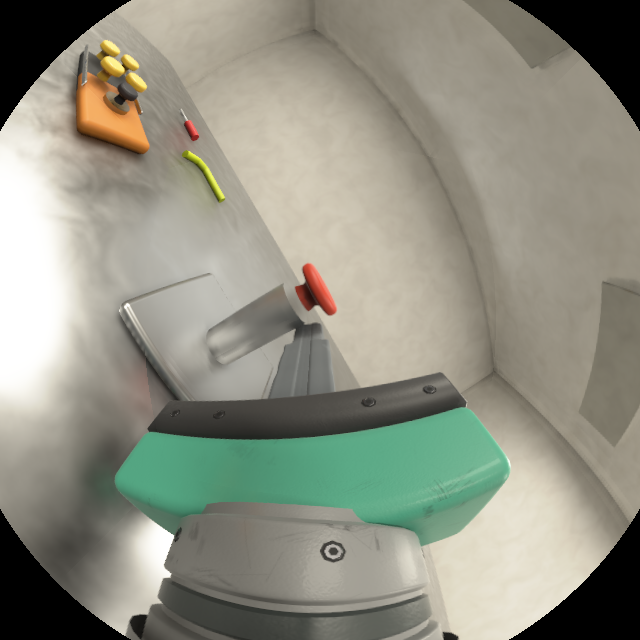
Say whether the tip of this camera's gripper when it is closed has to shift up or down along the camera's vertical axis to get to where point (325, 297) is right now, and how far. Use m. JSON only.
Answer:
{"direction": "up", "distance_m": 0.029}

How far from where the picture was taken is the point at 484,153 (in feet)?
4.984

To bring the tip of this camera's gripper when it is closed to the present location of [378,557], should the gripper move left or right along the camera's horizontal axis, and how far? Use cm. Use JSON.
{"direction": "right", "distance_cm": 1.7}

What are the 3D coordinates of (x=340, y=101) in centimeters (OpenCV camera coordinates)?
(31.5, -336.3, 226.6)

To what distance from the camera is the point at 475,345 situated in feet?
11.673

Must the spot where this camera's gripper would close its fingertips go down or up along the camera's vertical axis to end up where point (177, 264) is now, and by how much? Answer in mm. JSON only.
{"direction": "up", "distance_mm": 70}

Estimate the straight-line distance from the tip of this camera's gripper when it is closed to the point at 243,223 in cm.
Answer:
42.7

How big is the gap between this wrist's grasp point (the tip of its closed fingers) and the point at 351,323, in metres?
3.265

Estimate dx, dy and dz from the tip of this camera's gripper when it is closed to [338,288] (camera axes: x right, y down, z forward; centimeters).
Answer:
(27.8, -47.4, 305.5)

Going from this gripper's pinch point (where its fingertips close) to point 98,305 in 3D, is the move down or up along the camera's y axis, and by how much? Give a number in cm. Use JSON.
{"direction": "up", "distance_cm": 2.3}

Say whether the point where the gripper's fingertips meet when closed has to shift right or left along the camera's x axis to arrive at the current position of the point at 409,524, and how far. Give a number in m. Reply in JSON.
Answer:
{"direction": "right", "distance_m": 0.026}

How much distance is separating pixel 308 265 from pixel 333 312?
38mm

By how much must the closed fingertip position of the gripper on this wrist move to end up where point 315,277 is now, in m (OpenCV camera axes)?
(0.004, -0.043, -0.036)

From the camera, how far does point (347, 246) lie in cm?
304.5

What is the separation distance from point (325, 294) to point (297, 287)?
0.087 feet

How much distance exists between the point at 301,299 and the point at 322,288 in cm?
2.0

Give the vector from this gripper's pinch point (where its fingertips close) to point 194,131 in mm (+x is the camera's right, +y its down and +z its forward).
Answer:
(-302, -480, 165)

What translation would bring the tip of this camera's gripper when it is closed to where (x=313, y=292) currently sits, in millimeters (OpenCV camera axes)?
(3, -33, -36)

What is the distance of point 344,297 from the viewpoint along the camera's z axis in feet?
10.771

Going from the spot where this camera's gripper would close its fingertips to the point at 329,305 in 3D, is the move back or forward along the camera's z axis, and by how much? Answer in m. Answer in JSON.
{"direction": "back", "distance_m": 0.031}
